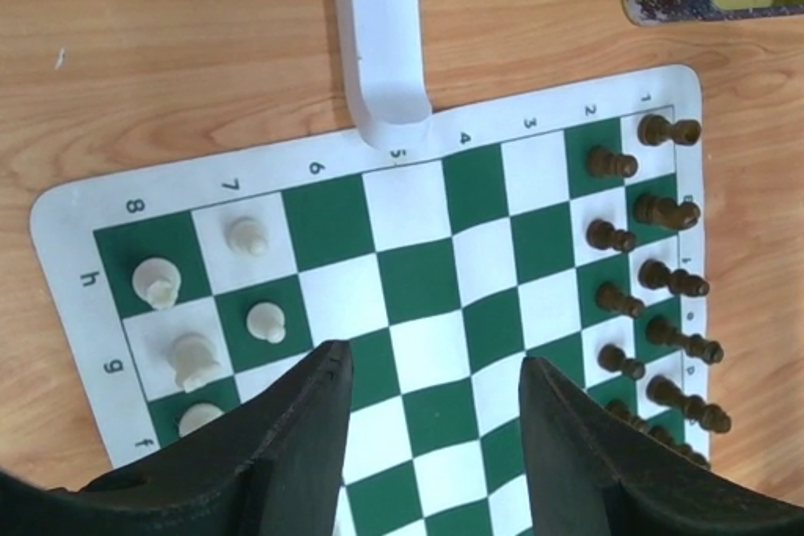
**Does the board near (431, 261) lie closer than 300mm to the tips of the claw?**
yes

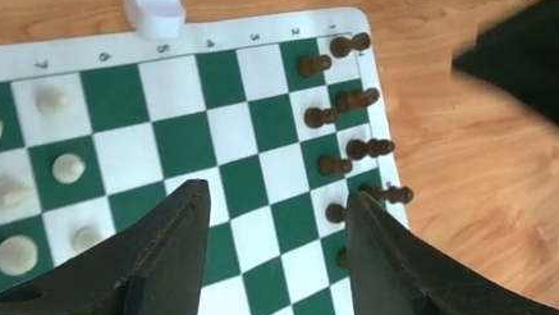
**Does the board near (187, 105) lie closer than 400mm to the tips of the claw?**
yes

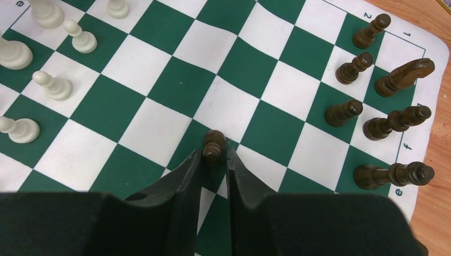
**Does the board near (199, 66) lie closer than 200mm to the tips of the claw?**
yes

